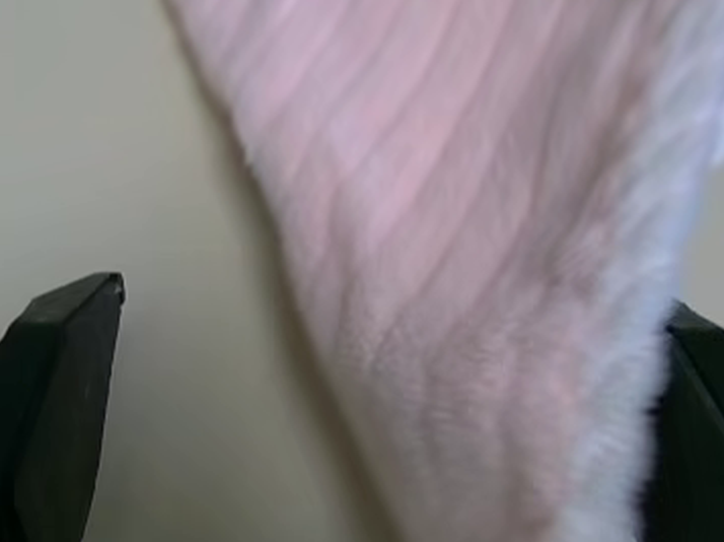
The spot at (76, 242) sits 17.2 cm from the camera.
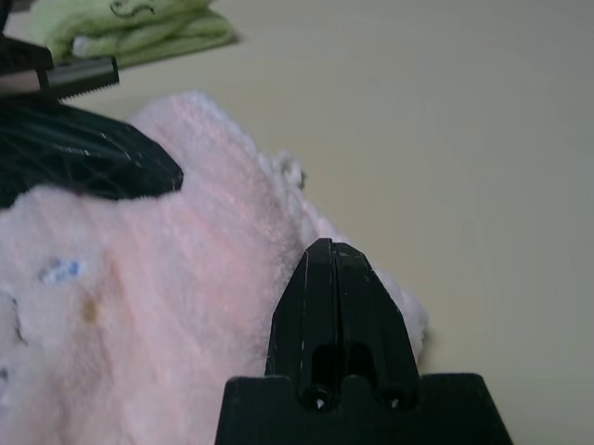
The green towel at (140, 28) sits 32.8 cm from the camera.
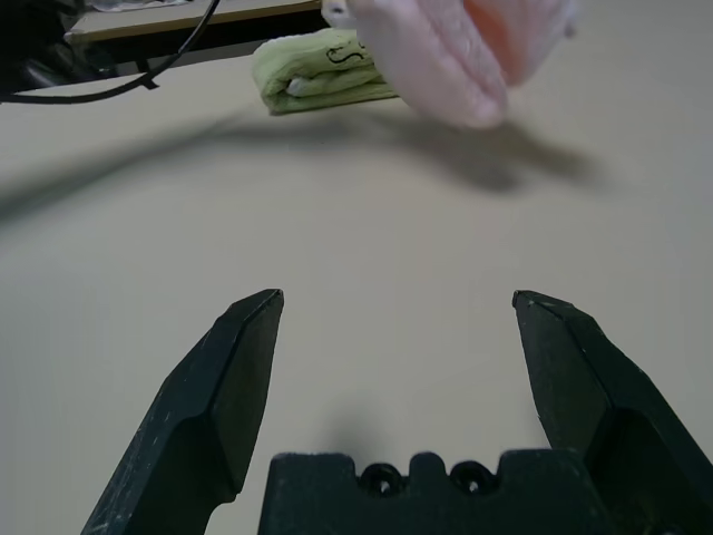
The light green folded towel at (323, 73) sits 42.2 cm from the camera.
